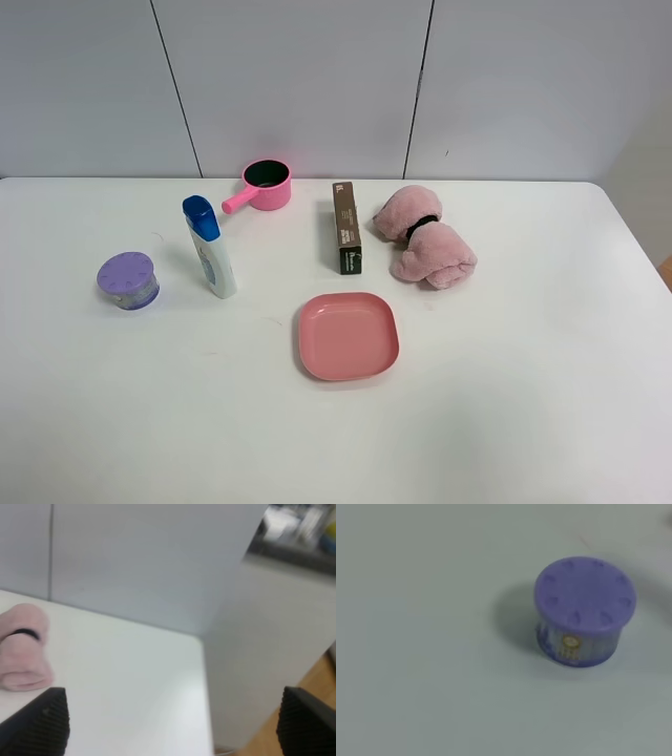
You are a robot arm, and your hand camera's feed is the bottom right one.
Query: Any idea how wide the jar near (585, 610) is? Tell me briefly.
Result: About 0.079 meters.
Query: Camera-to-jar near (585, 610) range? Tell me briefly.
Result: 0.394 meters, roughly.
